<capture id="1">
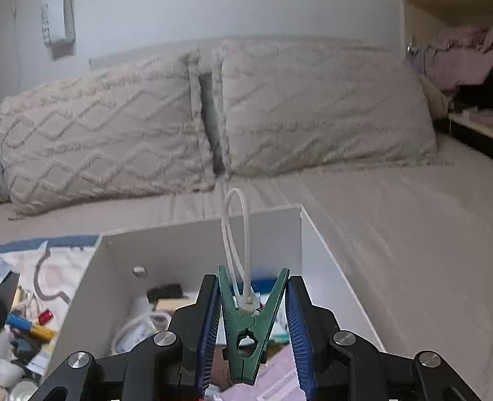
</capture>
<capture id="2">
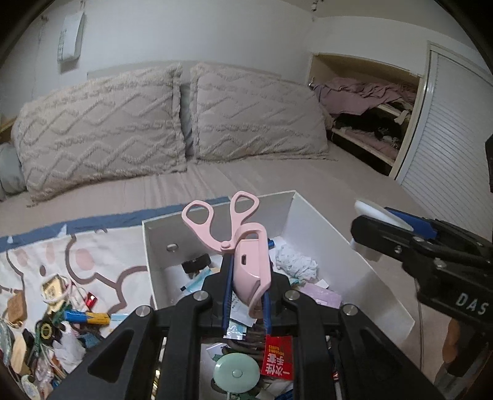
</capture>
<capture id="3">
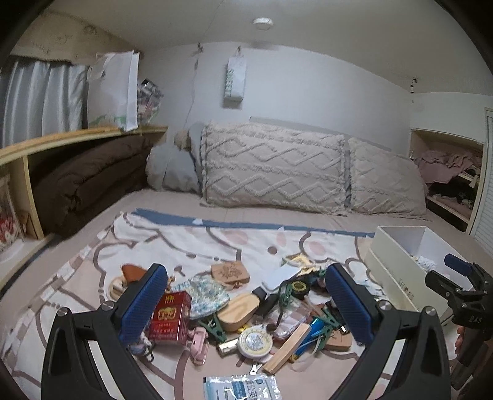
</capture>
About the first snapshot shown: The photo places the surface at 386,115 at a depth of 29 in.
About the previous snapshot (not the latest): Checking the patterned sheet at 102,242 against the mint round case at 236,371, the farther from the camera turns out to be the patterned sheet.
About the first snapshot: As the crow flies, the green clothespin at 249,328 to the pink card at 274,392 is 6 in.
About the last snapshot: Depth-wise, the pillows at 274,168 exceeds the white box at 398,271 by 18 in.
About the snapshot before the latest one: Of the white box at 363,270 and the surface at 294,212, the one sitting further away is the surface at 294,212.
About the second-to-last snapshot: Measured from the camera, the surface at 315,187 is 24 in away.
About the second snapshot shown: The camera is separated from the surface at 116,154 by 19 in.
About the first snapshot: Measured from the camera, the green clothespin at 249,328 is 4 in away.
